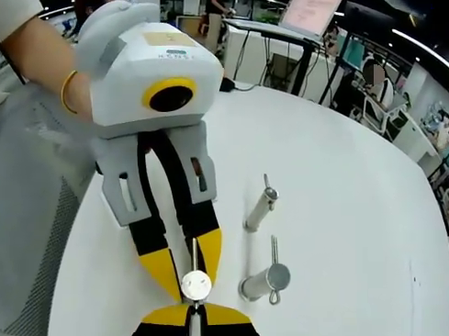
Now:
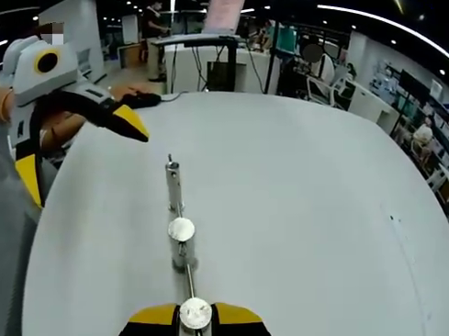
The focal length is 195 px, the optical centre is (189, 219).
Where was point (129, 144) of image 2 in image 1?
hidden
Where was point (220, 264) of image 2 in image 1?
[278, 296]
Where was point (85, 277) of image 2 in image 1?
[138, 281]
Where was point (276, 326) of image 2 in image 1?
out of view
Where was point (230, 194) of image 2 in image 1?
[299, 222]
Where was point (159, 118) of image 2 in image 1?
[232, 109]
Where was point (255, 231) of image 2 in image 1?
[312, 268]
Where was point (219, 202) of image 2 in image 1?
[288, 229]
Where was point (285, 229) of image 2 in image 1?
[335, 272]
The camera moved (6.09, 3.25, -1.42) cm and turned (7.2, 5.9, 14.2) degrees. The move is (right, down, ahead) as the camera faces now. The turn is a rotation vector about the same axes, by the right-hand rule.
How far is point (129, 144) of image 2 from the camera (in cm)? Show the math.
In image 1: hidden, so can't triangulate
Depth: about 31.0 cm
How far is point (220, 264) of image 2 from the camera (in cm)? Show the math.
In image 1: (278, 296)
Lens distortion: too large to triangulate
Depth: about 18.7 cm
